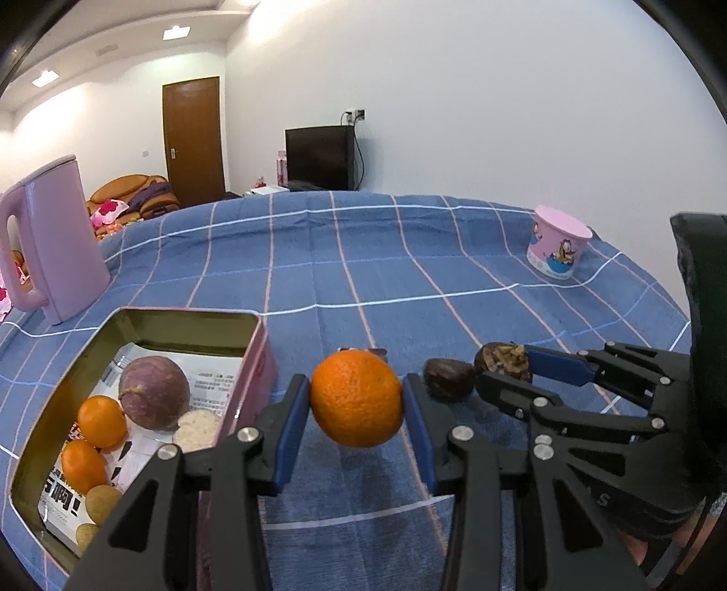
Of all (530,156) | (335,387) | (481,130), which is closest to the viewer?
(335,387)

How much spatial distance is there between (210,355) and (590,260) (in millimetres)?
544

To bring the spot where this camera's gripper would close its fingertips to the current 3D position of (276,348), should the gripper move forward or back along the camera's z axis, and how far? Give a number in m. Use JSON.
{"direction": "forward", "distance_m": 0.081}

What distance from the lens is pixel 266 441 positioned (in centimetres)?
7.5

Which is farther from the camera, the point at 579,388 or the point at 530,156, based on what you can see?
the point at 530,156

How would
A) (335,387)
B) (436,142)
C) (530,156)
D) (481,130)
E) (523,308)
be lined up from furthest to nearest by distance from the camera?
(436,142) → (481,130) → (530,156) → (523,308) → (335,387)

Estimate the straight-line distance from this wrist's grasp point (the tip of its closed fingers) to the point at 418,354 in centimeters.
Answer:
9.5

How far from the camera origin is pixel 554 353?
0.450 ft

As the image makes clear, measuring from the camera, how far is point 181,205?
330.9 cm

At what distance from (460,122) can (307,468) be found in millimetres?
1322

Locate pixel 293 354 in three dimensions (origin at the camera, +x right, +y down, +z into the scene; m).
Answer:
(-0.048, 0.034, 0.208)

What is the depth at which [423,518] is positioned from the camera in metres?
0.11

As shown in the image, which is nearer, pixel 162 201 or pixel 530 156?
pixel 530 156

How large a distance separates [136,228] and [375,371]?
450mm

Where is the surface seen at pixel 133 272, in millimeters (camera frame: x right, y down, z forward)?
(-327, -57, 311)

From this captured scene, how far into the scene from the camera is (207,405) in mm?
162

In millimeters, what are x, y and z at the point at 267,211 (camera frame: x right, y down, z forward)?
(-122, -138, 355)

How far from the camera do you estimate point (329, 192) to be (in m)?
0.38

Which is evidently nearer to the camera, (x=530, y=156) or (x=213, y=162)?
(x=530, y=156)

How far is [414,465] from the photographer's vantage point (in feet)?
0.45

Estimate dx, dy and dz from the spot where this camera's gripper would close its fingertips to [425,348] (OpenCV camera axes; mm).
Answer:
(56, -4, 87)

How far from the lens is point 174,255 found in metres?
0.33

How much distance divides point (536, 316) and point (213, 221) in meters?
0.42

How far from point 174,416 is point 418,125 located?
145.2 cm

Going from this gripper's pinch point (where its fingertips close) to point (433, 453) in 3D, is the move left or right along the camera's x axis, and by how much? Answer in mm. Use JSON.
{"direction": "right", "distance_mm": 23}

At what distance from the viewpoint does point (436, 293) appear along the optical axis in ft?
0.93

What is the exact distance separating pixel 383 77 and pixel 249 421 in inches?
65.81
